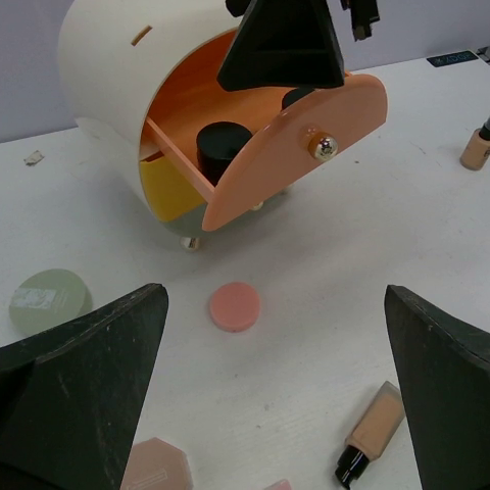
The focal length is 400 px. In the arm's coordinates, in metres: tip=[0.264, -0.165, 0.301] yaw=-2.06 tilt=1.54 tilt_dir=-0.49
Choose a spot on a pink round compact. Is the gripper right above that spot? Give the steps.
Pink round compact: at (235, 306)
Going straight down, the gripper lands at: (259, 450)
Offset right in the picture ≈ -0.034 m
Offset up in the picture ≈ 0.140 m
Picture right, in the arm's axes = (cos(yaw), sin(yaw)) = (cos(-2.06), sin(-2.06)) = (-0.470, -0.883)
Picture up, in the arm's axes = (-sin(yaw), cos(yaw)) = (0.883, -0.470)
Move = offset right × picture right + offset up × picture up = -0.034 × (-0.470, -0.883) + 0.140 × (0.883, -0.470) = (0.140, -0.036) m
New position = tip + move = (0.264, -0.165) + (0.140, -0.036) = (0.404, -0.201) m
Length of the move = √(0.140² + (-0.036)²) = 0.145 m
Lined up (within 0.02 m)? 0.145 ≥ 0.02, so no
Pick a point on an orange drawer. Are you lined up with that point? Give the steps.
Orange drawer: at (264, 184)
Going straight down, the gripper lands at: (259, 450)
Offset right in the picture ≈ -0.008 m
Offset up in the picture ≈ 0.159 m
Picture right, in the arm's axes = (cos(yaw), sin(yaw)) = (cos(-2.06), sin(-2.06)) = (-0.470, -0.883)
Picture up, in the arm's axes = (-sin(yaw), cos(yaw)) = (0.883, -0.470)
Move = offset right × picture right + offset up × picture up = -0.008 × (-0.470, -0.883) + 0.159 × (0.883, -0.470) = (0.144, -0.068) m
New position = tip + move = (0.264, -0.165) + (0.144, -0.068) = (0.408, -0.233) m
Length of the move = √(0.144² + (-0.068)²) = 0.159 m
Lined up (within 0.02 m)? 0.159 ≥ 0.02, so no
